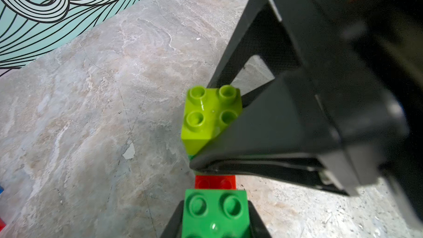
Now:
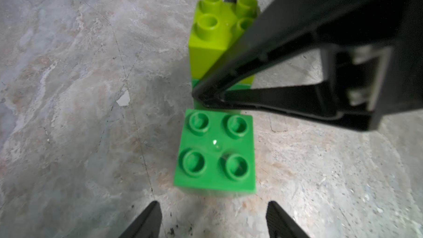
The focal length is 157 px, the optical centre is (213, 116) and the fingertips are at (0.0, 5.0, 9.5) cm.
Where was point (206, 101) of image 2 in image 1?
[203, 170]
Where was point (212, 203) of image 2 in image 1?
out of view
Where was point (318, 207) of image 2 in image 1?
out of view
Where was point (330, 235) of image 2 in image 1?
out of view
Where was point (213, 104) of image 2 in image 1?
[210, 172]
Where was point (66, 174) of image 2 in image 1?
[78, 236]
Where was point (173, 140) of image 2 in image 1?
[177, 189]
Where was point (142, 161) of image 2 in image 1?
[148, 214]
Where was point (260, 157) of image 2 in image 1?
[263, 198]
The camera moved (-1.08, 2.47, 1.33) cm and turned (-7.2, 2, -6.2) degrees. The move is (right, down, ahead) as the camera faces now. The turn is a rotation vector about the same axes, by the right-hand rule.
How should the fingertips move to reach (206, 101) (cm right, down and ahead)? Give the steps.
Same point in image 1: (203, 170)
Lens distortion: small, but non-square pixels can throw off triangulation
Estimated depth ≈ 8.3 cm
Right of the camera = (x − centre x) × depth ÷ focal length = (206 − 213) × 8.3 ÷ 157 = -0.4 cm
Down from the camera = (y − centre y) × depth ÷ focal length = (101 − 116) × 8.3 ÷ 157 = -0.8 cm
Offset = (right, down, depth) − fingertips = (-0.4, -0.8, 8.3) − (0.0, 5.0, 9.5) = (-0.4, -5.8, -1.2) cm
Between the fingers? no
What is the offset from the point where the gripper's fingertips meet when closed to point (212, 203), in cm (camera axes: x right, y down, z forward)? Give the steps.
Same point in image 1: out of view, so can't triangulate
Estimated depth ≈ 14.3 cm
Right of the camera ≈ -0.1 cm
Down from the camera ≈ 7.4 cm
Offset = (right, down, depth) − fingertips = (-0.1, 7.4, 14.3) − (0.0, 5.0, 9.5) = (-0.1, 2.4, 4.8) cm
Between the fingers? no
